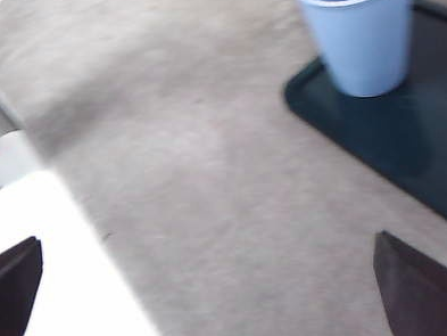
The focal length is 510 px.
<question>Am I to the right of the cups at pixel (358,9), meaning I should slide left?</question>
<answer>No</answer>
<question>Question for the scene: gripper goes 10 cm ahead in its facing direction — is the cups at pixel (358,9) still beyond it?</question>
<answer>Yes</answer>
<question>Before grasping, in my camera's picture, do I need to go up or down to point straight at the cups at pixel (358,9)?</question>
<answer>Up</answer>
